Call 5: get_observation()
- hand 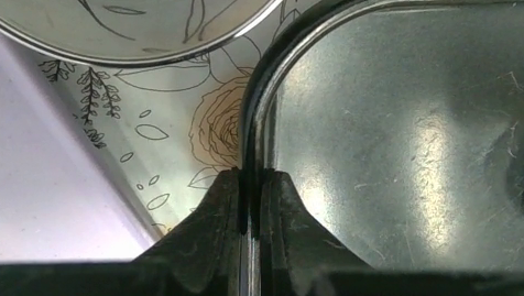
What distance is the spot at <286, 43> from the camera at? 5.2 inches
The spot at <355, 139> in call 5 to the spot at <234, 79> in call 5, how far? 2.1 inches
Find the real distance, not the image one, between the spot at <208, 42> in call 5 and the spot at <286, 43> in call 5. 1.8 inches
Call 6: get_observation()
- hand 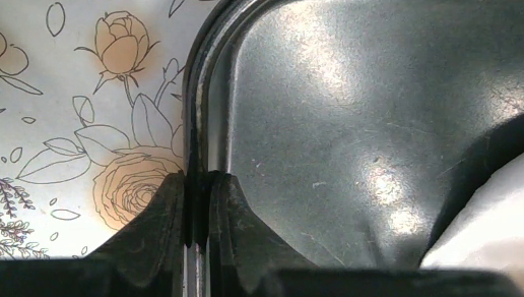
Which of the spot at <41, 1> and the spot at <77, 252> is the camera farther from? The spot at <77, 252>
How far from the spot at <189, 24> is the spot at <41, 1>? 1.6 inches
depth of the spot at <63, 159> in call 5 5.5 inches
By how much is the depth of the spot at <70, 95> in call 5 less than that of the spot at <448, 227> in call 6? 2.4 inches
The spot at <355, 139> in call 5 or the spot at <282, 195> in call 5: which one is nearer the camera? The spot at <282, 195> in call 5
